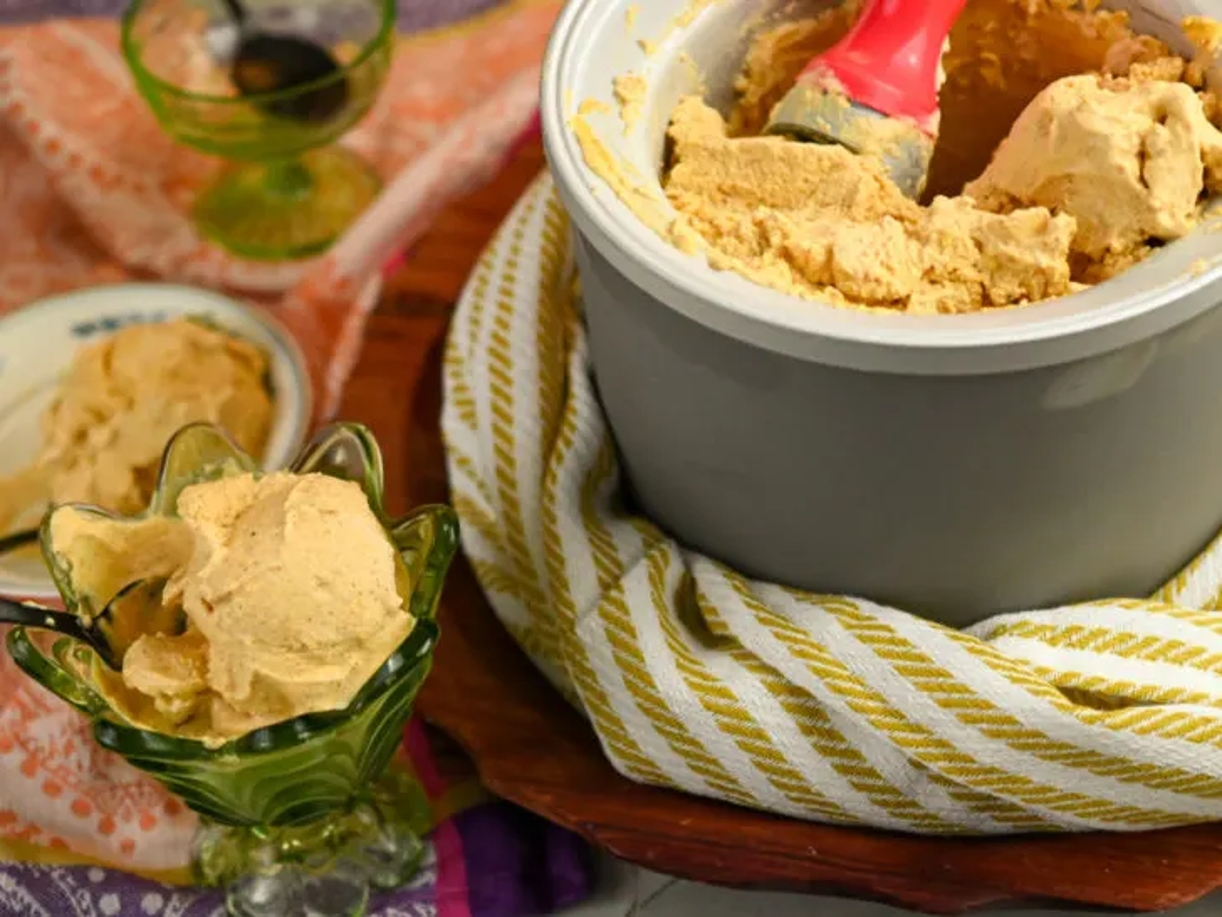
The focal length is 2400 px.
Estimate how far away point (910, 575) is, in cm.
55.2
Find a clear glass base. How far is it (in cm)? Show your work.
Pixel: (287, 204)
Endpoints: (197, 225), (380, 180)
Size in the image = √((380 − 197)² + (225 − 180)²) = 188 px
Real size ≈ 6.3 cm
Depth = focal length × real size ÷ size in the image = 2400 × 6.3 ÷ 188 = 80.4 cm
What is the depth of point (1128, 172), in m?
0.515
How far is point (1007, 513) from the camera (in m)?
0.532
